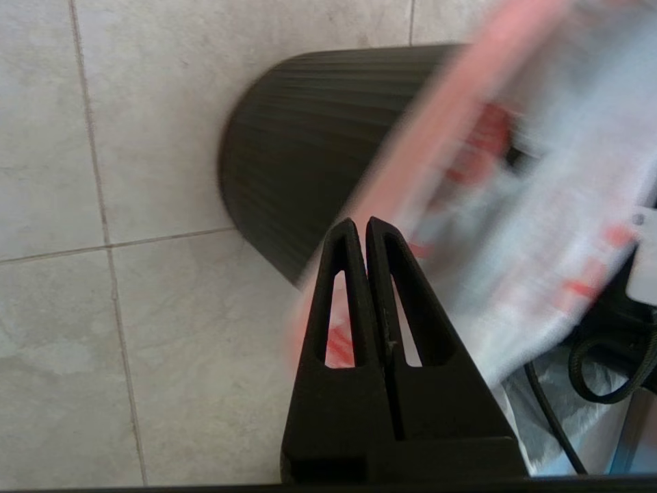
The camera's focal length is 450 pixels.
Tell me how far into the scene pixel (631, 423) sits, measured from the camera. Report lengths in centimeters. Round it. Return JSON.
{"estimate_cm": 104}
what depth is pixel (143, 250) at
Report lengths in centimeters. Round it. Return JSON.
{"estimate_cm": 37}
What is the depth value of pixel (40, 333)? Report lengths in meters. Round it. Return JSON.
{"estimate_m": 0.35}
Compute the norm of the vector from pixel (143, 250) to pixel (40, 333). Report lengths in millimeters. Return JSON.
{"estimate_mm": 101}
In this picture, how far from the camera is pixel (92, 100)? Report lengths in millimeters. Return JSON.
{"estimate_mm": 325}
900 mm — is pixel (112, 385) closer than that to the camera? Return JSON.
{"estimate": true}
